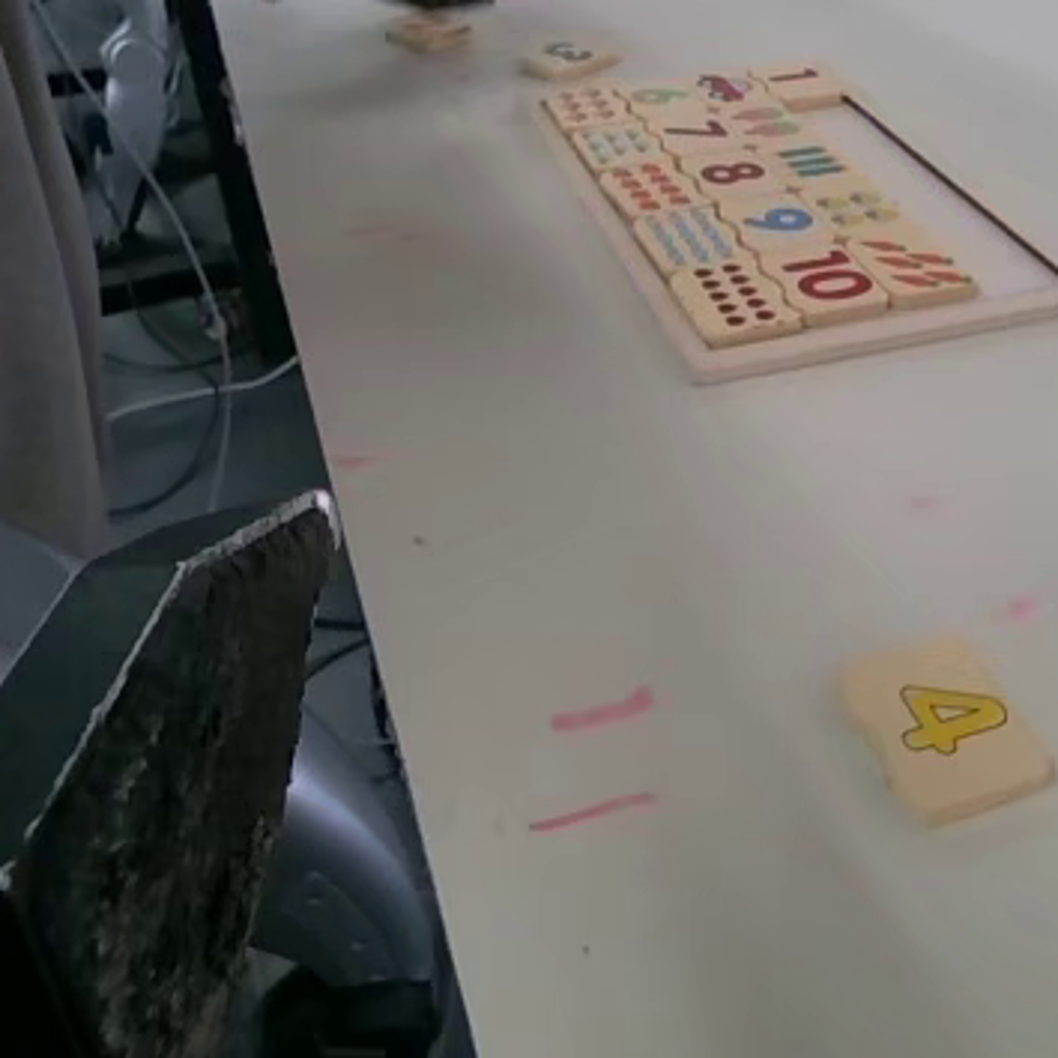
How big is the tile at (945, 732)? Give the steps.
Actual span: about 3.6 cm
Endpoints: (897, 652), (991, 808)
Span in pixels = sqrt((991 - 897)^2 + (808 - 652)^2) = 182 px
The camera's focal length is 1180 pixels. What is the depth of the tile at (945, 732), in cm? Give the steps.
Depth = focal length * actual span / span in pixels = 1180 * 3.6 / 182 = 23.3 cm
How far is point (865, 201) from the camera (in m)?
0.380
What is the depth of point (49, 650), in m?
0.068
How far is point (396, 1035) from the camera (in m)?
0.571
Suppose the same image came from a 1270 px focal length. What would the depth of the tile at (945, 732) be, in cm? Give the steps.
Depth = focal length * actual span / span in pixels = 1270 * 3.6 / 182 = 25.1 cm
